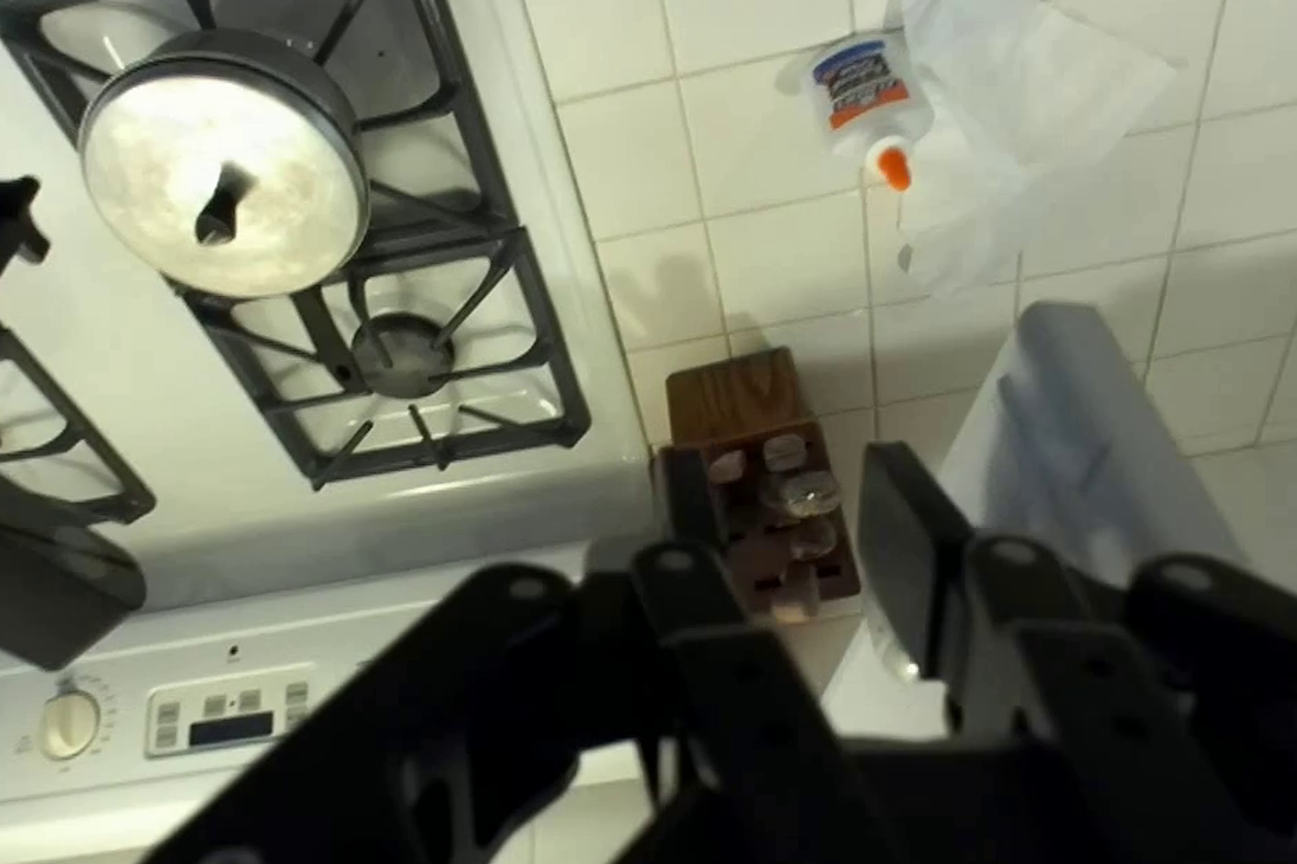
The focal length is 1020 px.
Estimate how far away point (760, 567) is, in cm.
64.3
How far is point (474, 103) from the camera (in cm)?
65.3
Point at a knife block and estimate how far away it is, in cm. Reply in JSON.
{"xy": [738, 406], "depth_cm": 77.6}
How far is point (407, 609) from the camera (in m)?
0.822
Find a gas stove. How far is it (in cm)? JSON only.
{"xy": [404, 371], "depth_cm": 80.8}
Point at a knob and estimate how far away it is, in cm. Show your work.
Position in the image: (71, 711)
Edge pixels: (69, 691), (69, 759)
Span in pixels = 759 - 691 = 68 px
Actual span ≈ 5.3 cm
Depth = focal length · actual span / span in pixels = 1020 · 5.3 / 68 = 79.5 cm
